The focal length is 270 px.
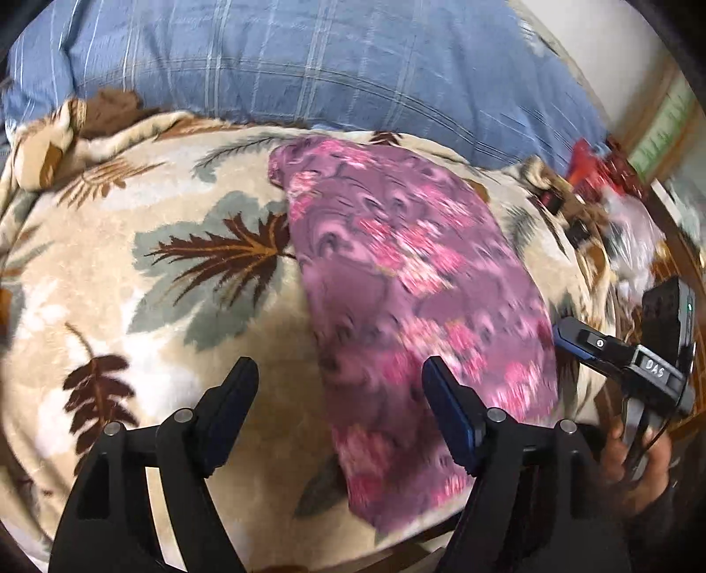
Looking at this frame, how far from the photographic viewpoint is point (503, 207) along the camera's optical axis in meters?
0.418

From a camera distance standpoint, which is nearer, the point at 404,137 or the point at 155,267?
the point at 155,267

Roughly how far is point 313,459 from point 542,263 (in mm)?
420

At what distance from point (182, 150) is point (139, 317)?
0.220 meters

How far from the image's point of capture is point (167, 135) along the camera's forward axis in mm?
266

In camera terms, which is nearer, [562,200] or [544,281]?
[544,281]

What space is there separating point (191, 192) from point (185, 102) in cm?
20.5

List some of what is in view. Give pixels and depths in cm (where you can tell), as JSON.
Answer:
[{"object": "blue plaid pillow", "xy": [309, 66], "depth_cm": 30.6}, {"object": "leaf-patterned blanket", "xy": [155, 265], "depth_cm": 17.2}, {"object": "clear plastic bag", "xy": [627, 212]}]

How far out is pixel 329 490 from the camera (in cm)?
13.9

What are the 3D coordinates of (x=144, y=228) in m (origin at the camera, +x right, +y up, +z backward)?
(-0.172, 0.054, -0.186)

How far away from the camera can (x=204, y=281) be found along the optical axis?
178mm

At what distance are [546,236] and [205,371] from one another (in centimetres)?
56.6

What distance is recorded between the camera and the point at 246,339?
167 mm

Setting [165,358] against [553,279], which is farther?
[553,279]

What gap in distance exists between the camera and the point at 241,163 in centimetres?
26.4

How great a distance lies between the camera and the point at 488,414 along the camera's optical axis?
7.3 cm

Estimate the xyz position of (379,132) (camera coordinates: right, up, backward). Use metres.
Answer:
(0.065, 0.274, -0.412)

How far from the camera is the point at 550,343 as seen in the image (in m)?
0.183
